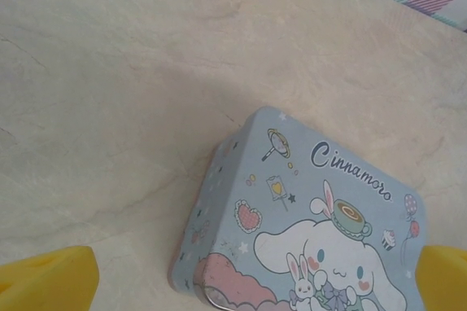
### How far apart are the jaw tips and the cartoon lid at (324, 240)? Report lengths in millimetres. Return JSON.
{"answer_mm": 125}

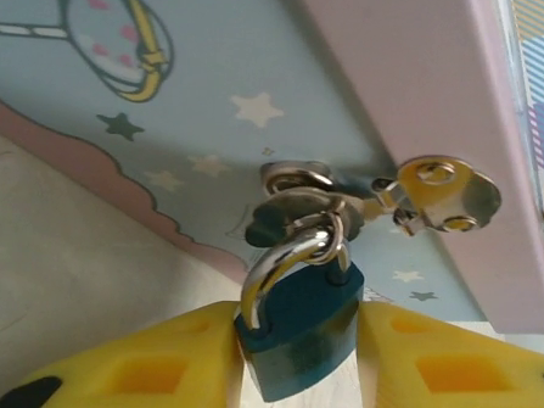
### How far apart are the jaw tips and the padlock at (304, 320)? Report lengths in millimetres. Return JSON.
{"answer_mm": 14}

